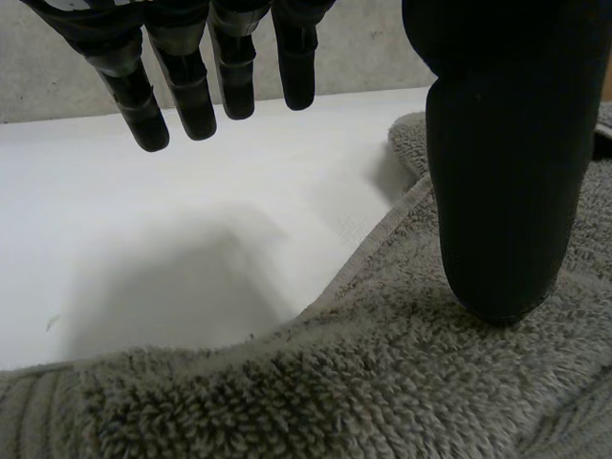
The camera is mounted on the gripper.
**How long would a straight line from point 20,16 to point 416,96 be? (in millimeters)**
Approx. 665 millimeters

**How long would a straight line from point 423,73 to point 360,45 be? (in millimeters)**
Approx. 187 millimeters

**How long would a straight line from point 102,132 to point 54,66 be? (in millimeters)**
Approx. 155 millimeters

